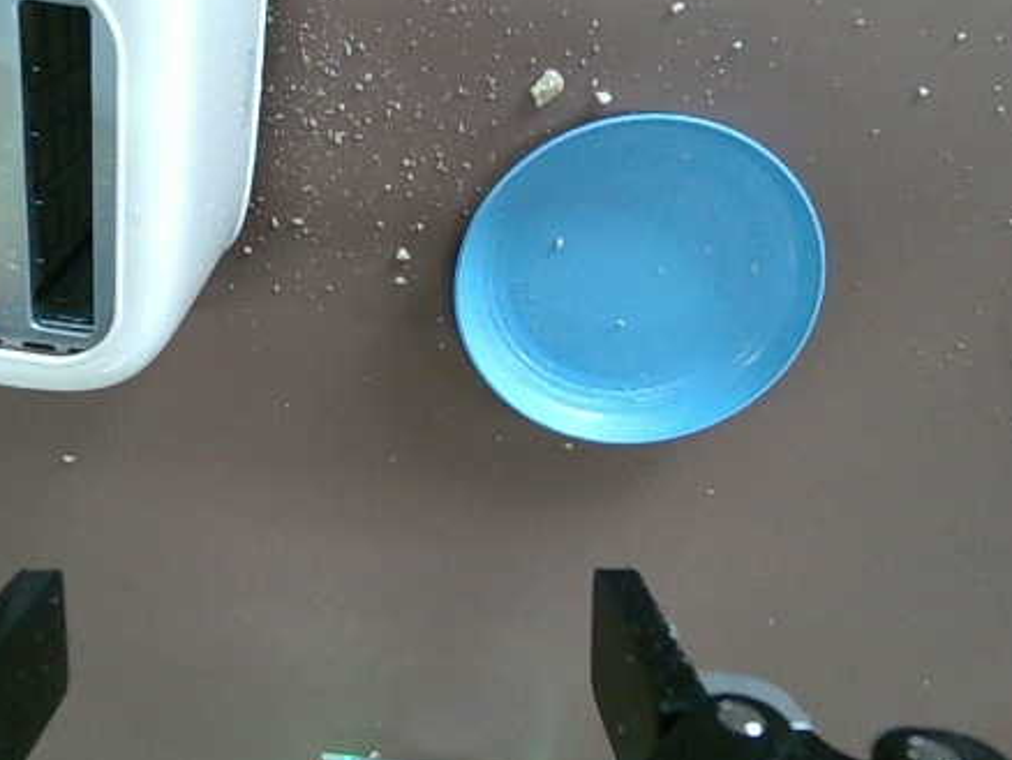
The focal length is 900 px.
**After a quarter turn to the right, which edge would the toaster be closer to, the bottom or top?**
top

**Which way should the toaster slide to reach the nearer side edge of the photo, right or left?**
left

